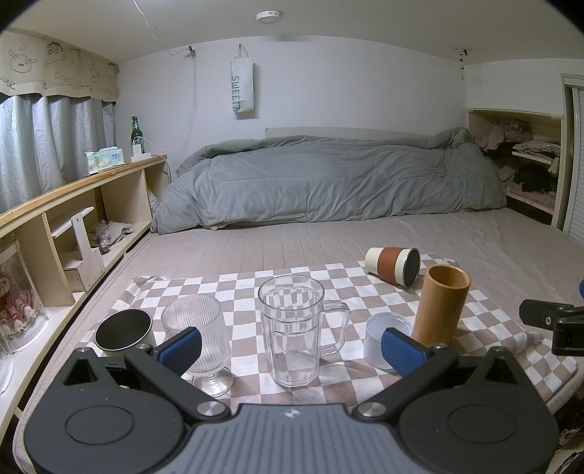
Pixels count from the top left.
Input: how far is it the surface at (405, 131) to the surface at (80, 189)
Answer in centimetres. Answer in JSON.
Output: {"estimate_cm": 160.6}
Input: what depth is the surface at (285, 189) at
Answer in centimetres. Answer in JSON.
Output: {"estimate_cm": 111.5}
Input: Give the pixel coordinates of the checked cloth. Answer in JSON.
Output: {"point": [237, 288]}
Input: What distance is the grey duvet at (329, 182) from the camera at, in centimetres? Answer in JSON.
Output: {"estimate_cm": 115.9}
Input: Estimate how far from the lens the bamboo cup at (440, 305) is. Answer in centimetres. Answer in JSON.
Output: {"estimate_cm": 33.1}
